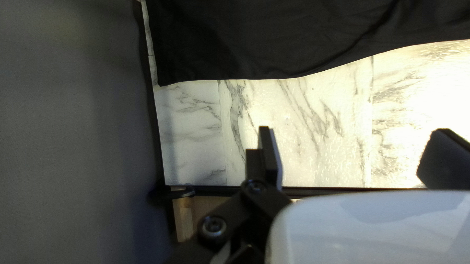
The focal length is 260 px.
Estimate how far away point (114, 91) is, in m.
0.525
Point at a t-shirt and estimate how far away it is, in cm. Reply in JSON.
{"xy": [274, 38], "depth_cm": 52.6}
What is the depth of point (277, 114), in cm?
55.5
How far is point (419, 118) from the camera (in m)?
0.496
